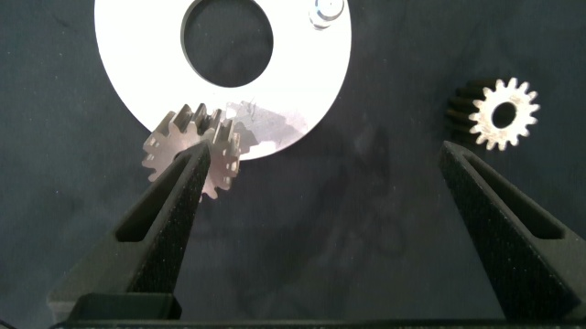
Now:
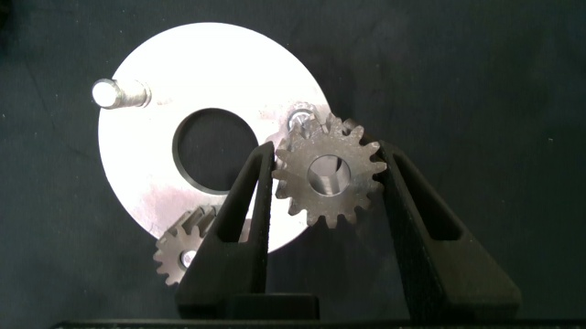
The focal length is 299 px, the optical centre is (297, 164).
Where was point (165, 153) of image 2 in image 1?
[172, 37]
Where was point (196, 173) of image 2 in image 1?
[201, 63]
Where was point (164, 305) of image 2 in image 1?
hidden
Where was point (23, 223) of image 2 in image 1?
out of view
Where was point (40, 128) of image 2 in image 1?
out of view
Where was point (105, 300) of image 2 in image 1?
[80, 203]
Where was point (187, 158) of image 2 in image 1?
[193, 46]
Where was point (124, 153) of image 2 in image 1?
[124, 29]
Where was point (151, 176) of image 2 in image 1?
[153, 60]
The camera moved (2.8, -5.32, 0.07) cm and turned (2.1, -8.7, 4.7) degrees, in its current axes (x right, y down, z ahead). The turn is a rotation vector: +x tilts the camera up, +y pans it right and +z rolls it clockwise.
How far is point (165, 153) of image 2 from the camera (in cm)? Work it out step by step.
Same point in image 1: (172, 37)
Lens distortion: small
With the camera's turn undone = (172, 37) rotated by (-2.1, 8.7, -4.7) degrees = (215, 64)
Disparity in y = 64 - 153 = -89 px
Pixels from centre = 64 - 164 = -100 px
Depth = (focal length · move down - pixels from centre · move ahead) / disparity = (299 · (-5.32) - (-100) · 0.07) / (-89) = (-1590.68 - (-7)) / (-89) = -1583.68 / (-89) = 17.8 cm
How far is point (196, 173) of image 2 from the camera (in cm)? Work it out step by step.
Same point in image 1: (201, 63)
Lens distortion: small
With the camera's turn undone = (201, 63) rotated by (-2.1, 8.7, -4.7) degrees = (243, 85)
Disparity in y = 85 - 173 = -88 px
Pixels from centre = 85 - 164 = -79 px
Depth = (focal length · move down - pixels from centre · move ahead) / disparity = (299 · (-5.32) - (-79) · 0.07) / (-88) = (-1590.68 - (-5.53)) / (-88) = -1585.15 / (-88) = 18.0 cm
